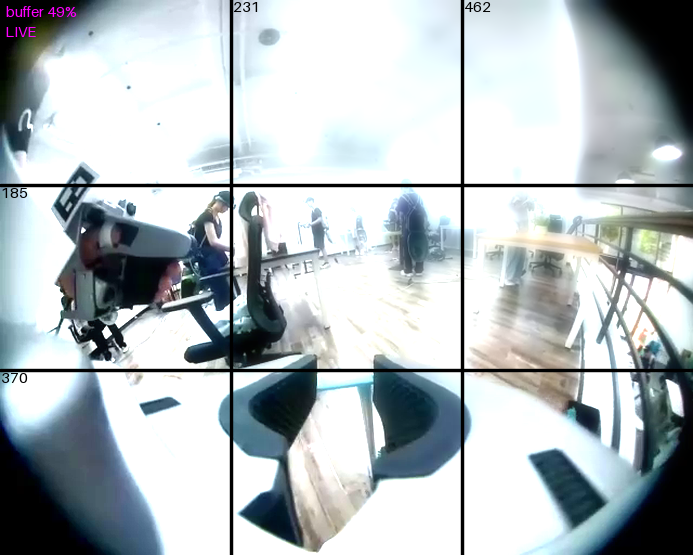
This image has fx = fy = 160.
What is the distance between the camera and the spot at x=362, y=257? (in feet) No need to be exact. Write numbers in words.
Sixteen feet.

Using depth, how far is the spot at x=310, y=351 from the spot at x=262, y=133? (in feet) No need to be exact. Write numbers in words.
Sixteen feet.

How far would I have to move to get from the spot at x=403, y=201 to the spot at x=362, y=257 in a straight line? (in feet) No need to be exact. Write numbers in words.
Eight feet.

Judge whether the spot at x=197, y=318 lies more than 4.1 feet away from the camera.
Nope.

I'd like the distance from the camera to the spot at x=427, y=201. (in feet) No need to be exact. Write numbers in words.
Sixteen feet.

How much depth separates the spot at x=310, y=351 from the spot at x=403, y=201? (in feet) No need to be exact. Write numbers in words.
Four feet.

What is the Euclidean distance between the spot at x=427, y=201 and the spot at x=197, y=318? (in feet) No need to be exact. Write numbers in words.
Twenty feet.

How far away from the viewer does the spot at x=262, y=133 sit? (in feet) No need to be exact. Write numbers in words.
Ten feet.

